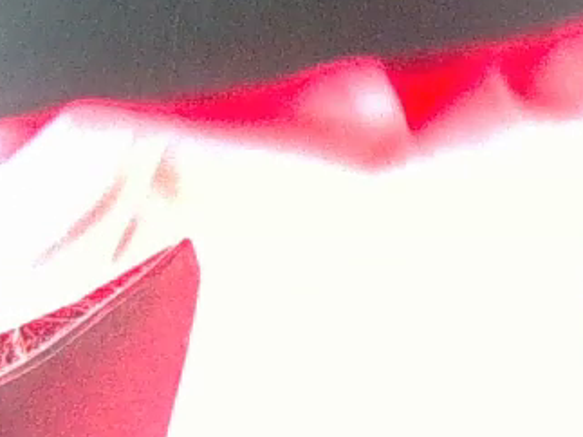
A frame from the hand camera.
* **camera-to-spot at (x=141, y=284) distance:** 0.126 m
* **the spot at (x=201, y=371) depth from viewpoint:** 0.227 m
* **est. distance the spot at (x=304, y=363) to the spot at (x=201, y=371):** 0.032 m
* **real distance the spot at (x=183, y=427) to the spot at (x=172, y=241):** 0.068 m
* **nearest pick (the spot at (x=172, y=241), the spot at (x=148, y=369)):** the spot at (x=148, y=369)
